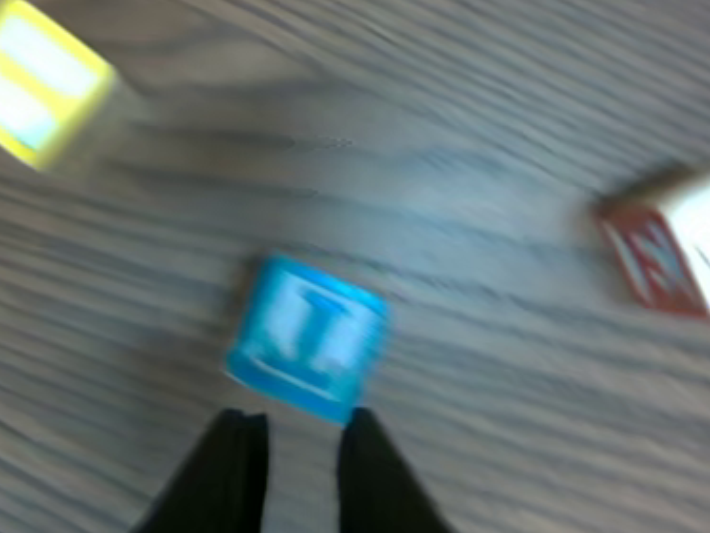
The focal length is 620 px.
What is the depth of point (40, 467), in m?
0.169
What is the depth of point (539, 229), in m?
0.171
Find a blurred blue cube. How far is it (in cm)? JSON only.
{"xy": [309, 335], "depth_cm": 14.4}
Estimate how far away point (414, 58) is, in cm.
17.3
